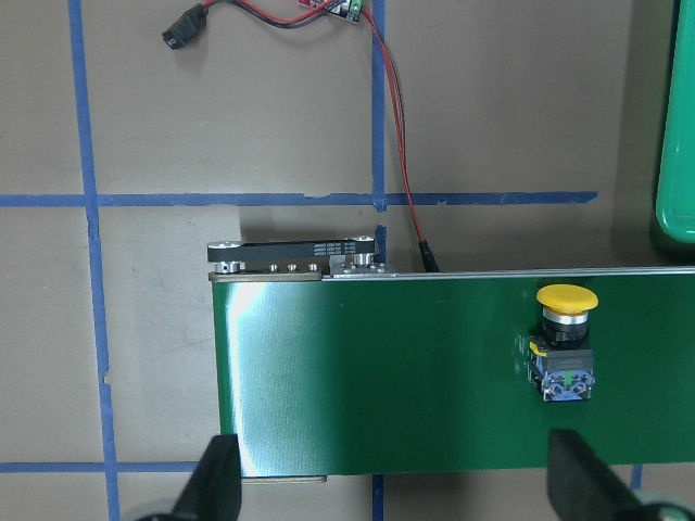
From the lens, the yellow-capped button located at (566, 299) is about 0.346 metres away.
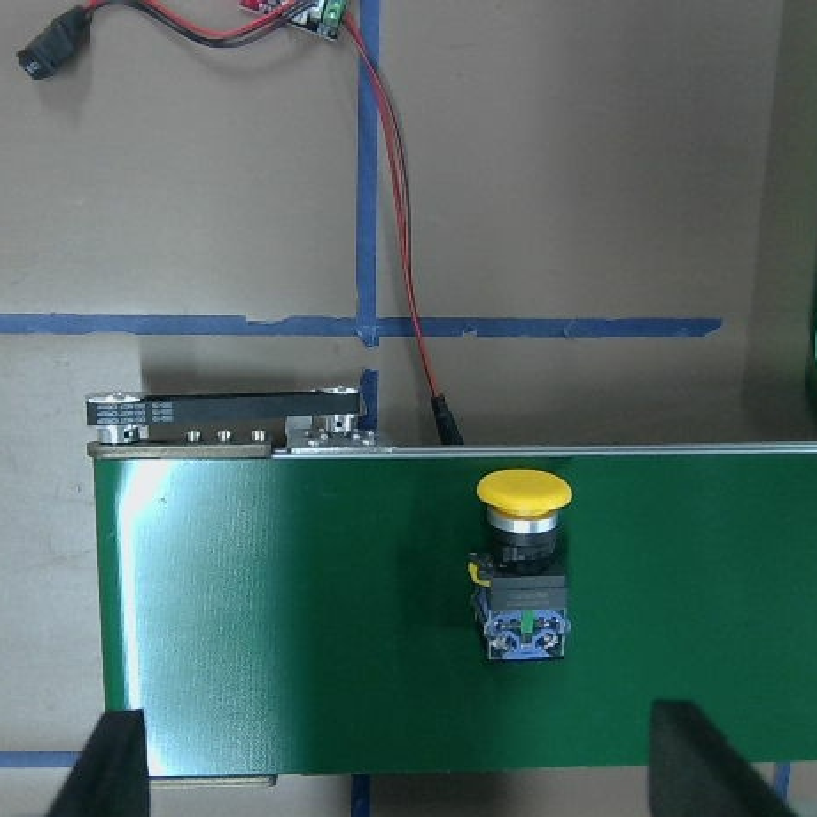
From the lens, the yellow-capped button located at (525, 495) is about 0.346 metres away.
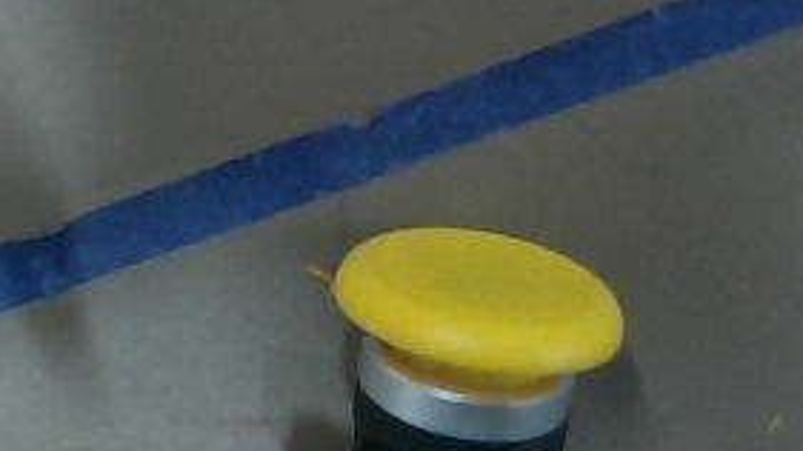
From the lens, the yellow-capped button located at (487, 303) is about 0.160 metres away.
